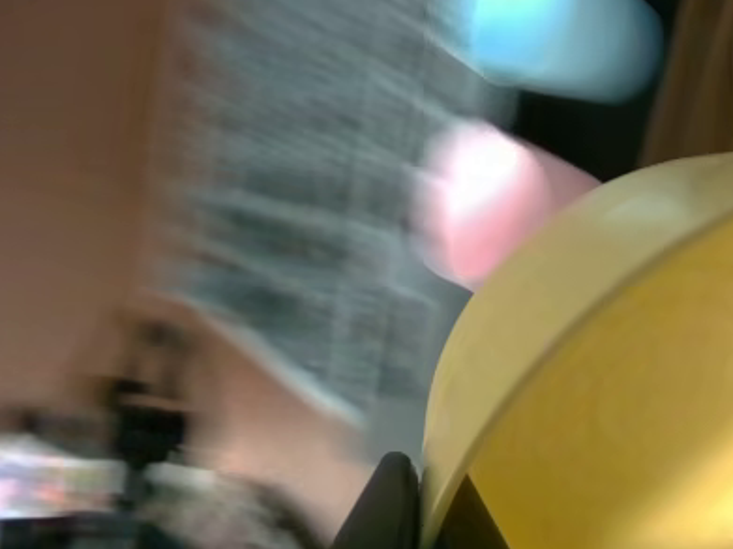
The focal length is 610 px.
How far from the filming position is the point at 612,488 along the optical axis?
0.128m

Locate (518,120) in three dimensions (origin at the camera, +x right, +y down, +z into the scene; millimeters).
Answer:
(96, -97, 376)

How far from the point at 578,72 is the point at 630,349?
0.224 meters

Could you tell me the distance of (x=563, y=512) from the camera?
126 mm

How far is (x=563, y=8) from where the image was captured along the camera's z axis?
271 millimetres

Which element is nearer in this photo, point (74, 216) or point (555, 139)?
point (555, 139)

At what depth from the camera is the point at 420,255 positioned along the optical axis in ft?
1.215

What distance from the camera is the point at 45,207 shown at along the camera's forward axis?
29.67 inches

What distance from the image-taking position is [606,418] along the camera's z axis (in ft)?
0.411

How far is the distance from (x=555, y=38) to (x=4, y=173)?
688 mm

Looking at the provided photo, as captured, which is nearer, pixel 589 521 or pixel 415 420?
pixel 589 521

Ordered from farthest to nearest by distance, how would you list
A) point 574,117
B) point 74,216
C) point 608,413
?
point 74,216 > point 574,117 > point 608,413

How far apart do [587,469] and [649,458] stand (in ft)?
0.050

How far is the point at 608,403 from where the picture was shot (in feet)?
0.408

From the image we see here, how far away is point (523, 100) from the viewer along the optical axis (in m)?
0.372

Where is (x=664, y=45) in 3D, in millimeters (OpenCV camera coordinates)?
(152, -117, 295)

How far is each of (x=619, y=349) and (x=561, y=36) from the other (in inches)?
8.20

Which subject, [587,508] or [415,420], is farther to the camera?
[415,420]

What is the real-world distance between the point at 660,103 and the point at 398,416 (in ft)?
0.762

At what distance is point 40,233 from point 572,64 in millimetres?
677

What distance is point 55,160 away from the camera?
29.37 inches

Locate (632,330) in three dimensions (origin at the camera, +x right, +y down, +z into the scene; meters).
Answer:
(0.054, 0.011, 0.119)

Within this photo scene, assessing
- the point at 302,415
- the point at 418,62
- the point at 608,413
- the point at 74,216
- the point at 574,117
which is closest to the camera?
the point at 608,413
